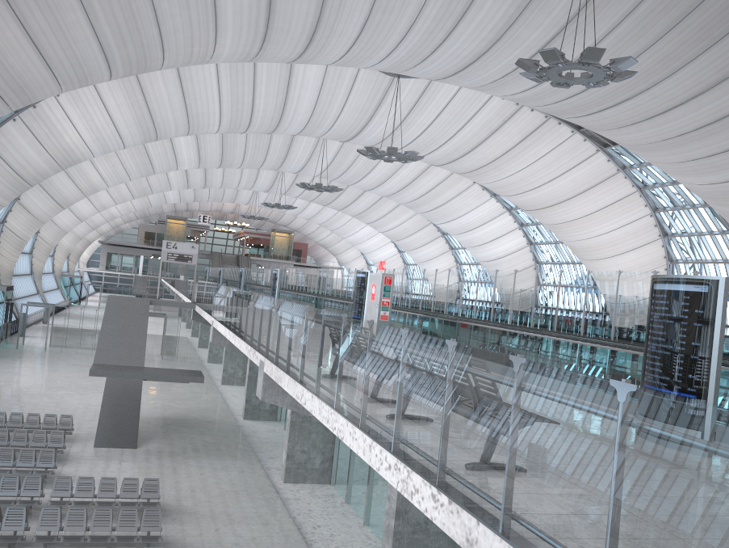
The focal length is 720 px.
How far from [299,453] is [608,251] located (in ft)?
126

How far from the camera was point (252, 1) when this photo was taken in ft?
86.4

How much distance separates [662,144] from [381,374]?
34.6 meters

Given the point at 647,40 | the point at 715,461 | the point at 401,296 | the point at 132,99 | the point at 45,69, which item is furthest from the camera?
the point at 132,99

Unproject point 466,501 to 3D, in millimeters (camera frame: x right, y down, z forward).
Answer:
(663, 1482, 4659)

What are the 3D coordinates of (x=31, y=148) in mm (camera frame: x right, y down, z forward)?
(-19215, -7232, 41164)

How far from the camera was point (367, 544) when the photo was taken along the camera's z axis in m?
18.2

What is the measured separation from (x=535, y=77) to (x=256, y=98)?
912 inches

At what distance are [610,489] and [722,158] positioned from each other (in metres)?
37.0

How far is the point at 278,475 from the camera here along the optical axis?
23703 mm

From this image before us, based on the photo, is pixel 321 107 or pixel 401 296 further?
pixel 321 107

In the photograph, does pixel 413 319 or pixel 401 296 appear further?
pixel 401 296

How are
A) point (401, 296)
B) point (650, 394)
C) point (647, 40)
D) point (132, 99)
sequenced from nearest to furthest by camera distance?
point (650, 394) → point (401, 296) → point (647, 40) → point (132, 99)

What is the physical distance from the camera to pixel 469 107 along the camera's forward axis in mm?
45671

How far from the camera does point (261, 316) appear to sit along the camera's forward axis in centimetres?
1340

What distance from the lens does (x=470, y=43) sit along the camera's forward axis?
30.4m

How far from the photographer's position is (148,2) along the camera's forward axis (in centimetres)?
2495

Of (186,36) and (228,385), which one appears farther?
(228,385)

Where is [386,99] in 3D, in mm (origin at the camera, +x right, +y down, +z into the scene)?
(1364, -10949, 44979)

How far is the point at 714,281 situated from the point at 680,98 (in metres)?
28.3

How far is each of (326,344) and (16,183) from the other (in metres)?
40.6

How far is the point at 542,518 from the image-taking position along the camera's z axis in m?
3.80

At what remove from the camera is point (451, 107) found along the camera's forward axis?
150ft
